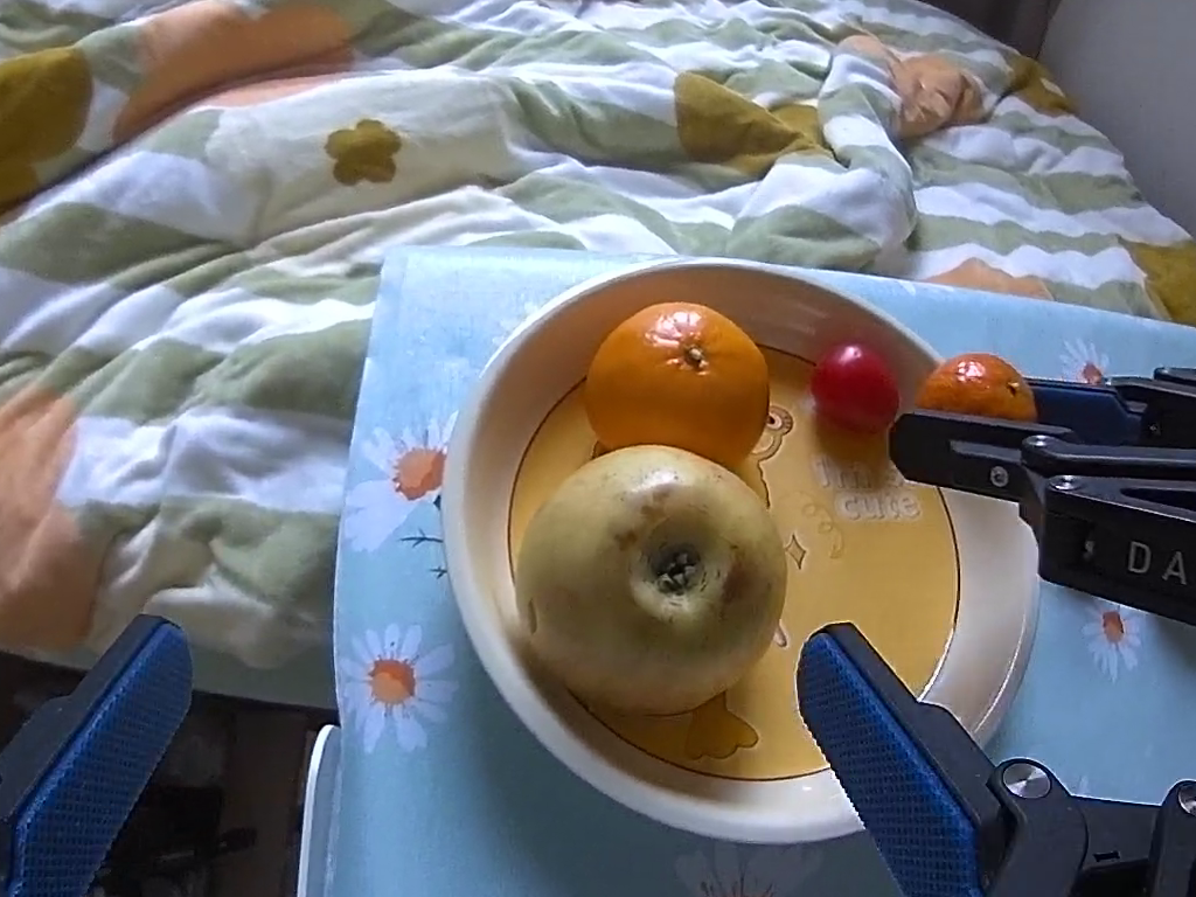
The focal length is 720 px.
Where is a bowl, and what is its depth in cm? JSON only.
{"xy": [889, 554], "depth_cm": 22.2}
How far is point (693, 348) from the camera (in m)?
0.207
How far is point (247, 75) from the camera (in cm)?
64.4
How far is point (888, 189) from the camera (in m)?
0.523
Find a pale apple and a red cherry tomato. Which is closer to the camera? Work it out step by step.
Pale apple: at (649, 565), depth: about 16.1 cm
Red cherry tomato: at (856, 391), depth: about 23.5 cm
Comparison: 16.1 < 23.5
Closer to the camera: pale apple
